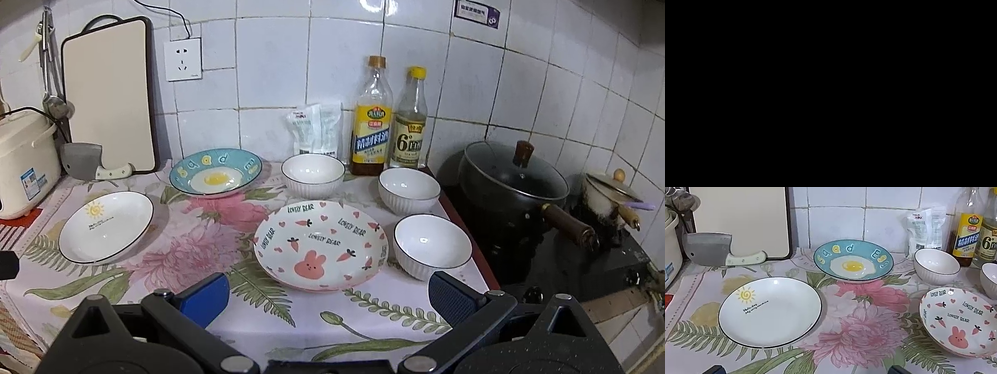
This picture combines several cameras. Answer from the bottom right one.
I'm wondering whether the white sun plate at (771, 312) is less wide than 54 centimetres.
yes

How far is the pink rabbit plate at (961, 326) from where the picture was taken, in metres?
Estimated at 0.494 metres.

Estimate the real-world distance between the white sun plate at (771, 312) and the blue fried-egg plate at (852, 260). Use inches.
About 10.6 inches.

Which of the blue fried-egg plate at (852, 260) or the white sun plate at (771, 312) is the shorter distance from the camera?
Should be the white sun plate.

